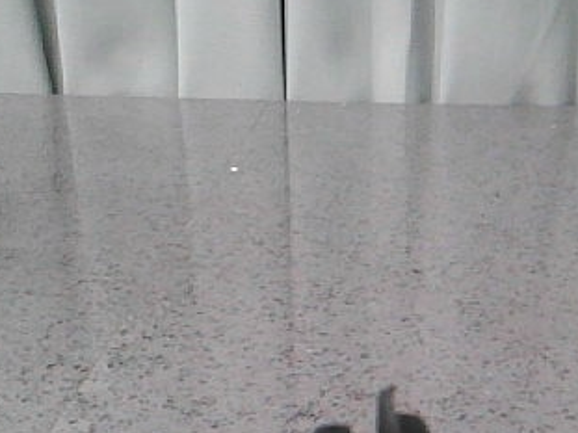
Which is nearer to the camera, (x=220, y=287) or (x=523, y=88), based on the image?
(x=220, y=287)

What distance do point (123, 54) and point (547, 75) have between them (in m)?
0.353

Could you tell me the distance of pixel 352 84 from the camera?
0.771 meters

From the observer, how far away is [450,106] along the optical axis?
75.0cm

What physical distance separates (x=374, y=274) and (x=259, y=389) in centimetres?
11.6

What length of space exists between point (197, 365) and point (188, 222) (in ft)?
0.526

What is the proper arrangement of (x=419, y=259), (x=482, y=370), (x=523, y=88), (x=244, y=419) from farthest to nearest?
(x=523, y=88)
(x=419, y=259)
(x=482, y=370)
(x=244, y=419)

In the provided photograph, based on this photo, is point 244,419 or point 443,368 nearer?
point 244,419

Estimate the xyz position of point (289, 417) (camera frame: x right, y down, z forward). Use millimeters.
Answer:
(0, 69, 315)

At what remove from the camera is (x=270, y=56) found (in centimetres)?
76.7

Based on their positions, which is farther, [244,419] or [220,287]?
[220,287]

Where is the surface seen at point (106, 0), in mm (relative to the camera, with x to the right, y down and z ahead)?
(-148, -176, 770)

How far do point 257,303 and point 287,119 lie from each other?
13.10 inches

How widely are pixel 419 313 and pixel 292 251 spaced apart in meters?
0.091

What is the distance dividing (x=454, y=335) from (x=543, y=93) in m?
0.431

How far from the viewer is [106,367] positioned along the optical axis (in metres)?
0.352

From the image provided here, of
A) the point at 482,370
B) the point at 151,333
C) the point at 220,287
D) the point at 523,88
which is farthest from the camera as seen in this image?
the point at 523,88

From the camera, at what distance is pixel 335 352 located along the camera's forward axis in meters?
0.358

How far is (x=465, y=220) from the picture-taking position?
1.632 feet

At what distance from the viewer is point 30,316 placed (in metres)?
0.396

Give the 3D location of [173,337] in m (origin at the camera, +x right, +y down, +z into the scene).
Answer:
(-0.046, 0.049, 0.374)

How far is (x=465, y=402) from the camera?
0.320 meters

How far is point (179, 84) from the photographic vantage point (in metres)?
0.790
